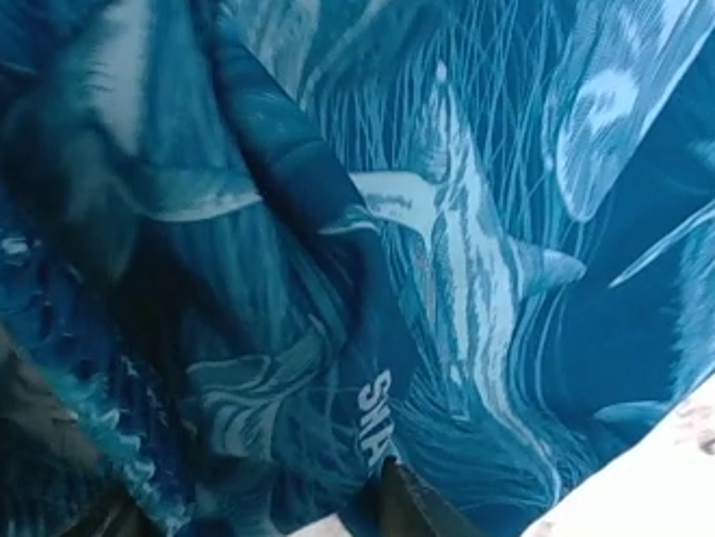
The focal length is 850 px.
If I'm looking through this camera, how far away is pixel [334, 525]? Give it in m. 0.200 meters
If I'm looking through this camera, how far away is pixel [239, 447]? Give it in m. 0.146 meters
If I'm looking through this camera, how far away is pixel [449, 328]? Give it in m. 0.195 meters
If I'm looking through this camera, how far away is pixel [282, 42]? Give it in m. 0.154 meters
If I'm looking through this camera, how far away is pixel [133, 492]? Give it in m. 0.121 meters
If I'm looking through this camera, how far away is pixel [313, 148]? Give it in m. 0.145 meters
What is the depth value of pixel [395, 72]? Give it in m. 0.171 meters
